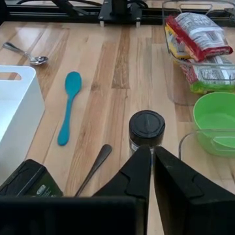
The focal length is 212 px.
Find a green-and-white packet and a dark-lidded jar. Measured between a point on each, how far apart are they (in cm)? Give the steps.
Green-and-white packet: at (218, 72), depth ≈ 38.9 cm
Dark-lidded jar: at (146, 125), depth ≈ 25.5 cm
Offset in the image plane ≈ 17.1 cm
Depth offset = 38.9 − 25.5 = 13.4 cm
Total distance = √(offset in the image plane² + depth offset²) = √(17.1² + 13.4²) = 21.7 cm
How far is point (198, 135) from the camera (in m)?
0.35
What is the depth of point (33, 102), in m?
0.36
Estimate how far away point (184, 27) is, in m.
0.46
